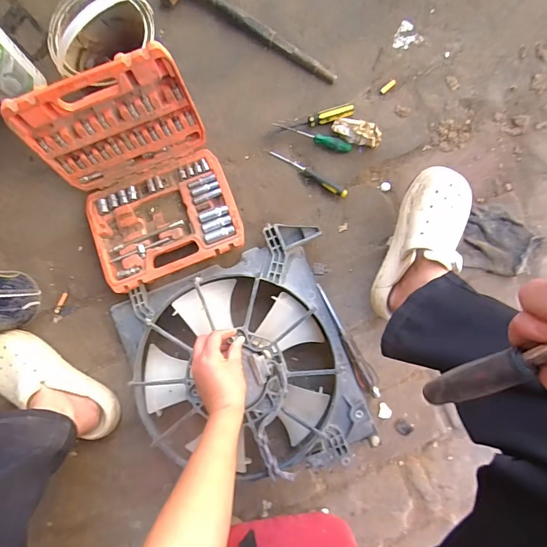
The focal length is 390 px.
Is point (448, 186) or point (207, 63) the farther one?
point (207, 63)

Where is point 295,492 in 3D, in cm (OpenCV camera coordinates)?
(3.9, 38.4, 67.5)

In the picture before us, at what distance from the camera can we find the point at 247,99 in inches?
28.21

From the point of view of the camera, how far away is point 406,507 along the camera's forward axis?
677 millimetres

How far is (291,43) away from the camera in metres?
0.70

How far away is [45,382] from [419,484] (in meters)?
0.66

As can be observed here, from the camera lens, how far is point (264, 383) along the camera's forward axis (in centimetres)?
60.7

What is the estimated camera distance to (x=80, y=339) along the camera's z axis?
2.332ft

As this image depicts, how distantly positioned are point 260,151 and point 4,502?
623 millimetres

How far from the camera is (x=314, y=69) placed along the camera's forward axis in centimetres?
70.3

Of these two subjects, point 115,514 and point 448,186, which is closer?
point 448,186

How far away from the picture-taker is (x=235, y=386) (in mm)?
527

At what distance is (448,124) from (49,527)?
40.36 inches

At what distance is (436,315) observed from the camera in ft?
1.51

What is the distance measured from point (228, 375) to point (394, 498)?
40.3 centimetres

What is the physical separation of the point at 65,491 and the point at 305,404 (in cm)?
46.9

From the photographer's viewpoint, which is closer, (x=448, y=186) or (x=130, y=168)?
(x=448, y=186)

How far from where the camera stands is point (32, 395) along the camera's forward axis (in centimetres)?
61.0

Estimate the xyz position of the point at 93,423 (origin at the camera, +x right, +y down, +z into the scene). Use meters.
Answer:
(-0.302, 0.250, 0.645)

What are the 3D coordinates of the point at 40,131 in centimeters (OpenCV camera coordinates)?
(-34.4, -20.9, 57.0)

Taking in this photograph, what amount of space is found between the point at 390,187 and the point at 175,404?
1.773 feet
